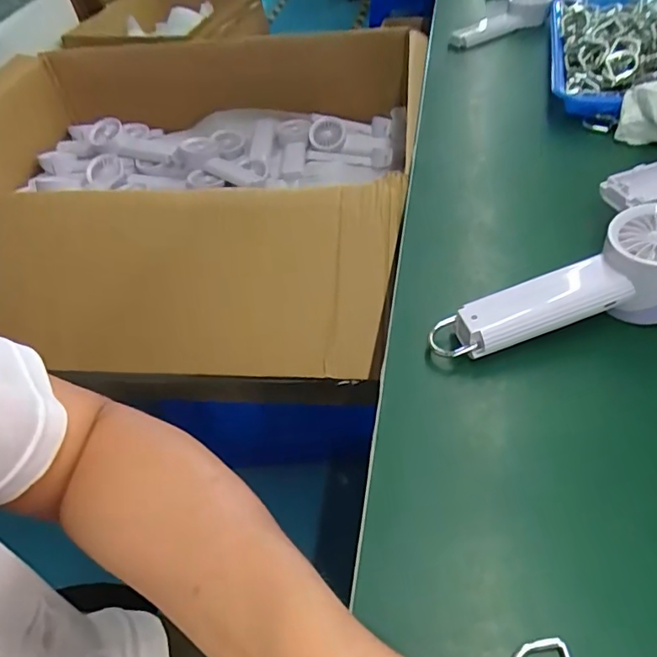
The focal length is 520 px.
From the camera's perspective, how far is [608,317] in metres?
0.37

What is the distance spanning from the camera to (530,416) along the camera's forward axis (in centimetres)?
35.0

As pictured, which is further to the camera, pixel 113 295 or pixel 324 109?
pixel 324 109

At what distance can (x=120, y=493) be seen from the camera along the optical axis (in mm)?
300

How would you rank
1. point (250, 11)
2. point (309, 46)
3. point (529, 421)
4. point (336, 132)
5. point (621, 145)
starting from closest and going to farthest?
1. point (529, 421)
2. point (621, 145)
3. point (309, 46)
4. point (336, 132)
5. point (250, 11)

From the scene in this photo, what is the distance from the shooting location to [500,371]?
36.2 cm

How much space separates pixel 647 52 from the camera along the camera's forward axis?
0.59m

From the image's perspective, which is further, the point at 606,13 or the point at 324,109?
the point at 324,109

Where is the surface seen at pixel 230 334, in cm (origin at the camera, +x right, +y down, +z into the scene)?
(-13.7, 1.0, 72.8)

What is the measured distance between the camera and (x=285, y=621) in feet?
0.67

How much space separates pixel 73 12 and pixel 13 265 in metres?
1.53

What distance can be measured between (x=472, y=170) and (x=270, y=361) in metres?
0.36

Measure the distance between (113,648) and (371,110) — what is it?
0.89 m

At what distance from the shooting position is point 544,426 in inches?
13.65

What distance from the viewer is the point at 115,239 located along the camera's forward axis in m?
0.66

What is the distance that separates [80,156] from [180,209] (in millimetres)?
487

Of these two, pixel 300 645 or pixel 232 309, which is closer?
pixel 300 645

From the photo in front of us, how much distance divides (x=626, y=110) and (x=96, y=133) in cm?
86.1

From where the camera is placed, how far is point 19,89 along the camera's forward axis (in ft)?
3.54

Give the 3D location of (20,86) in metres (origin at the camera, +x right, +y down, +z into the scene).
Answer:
(-0.605, -0.472, 1.075)

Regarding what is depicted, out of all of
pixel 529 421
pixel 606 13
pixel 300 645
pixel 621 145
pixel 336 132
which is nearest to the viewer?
pixel 300 645

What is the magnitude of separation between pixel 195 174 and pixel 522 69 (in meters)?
0.54

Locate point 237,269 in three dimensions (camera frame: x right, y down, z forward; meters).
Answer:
(-0.115, -0.073, 0.667)
